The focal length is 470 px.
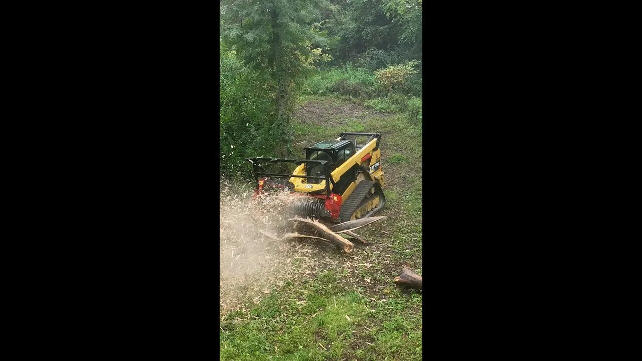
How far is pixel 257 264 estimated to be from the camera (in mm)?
7930

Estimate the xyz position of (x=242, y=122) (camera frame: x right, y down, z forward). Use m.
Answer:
(-2.12, -1.58, 12.85)

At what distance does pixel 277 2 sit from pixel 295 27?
2.57 feet

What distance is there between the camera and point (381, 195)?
1063 cm

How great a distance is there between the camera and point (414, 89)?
2156 cm

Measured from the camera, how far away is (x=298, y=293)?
7.18 meters

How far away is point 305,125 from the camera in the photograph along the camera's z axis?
18.3 metres

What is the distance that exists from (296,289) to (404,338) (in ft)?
6.61

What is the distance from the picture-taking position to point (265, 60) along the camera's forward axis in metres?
13.3

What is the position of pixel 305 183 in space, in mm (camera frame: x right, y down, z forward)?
(-303, 62, 9102)

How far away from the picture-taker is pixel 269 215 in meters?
8.82

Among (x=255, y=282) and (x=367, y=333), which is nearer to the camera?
(x=367, y=333)

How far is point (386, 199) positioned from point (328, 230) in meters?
3.00

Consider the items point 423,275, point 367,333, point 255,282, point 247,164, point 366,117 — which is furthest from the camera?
point 366,117

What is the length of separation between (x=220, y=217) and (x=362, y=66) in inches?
738

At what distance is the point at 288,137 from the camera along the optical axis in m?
13.4

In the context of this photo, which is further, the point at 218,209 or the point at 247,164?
the point at 247,164

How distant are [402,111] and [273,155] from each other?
28.4ft

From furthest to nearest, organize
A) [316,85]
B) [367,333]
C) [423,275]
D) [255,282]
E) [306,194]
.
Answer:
[316,85] > [306,194] > [255,282] > [367,333] > [423,275]

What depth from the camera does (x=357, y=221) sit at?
9516 millimetres

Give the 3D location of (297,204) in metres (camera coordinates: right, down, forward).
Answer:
(-0.44, 0.45, 8.86)

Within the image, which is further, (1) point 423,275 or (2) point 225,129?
(2) point 225,129

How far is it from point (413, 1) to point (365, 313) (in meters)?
17.9
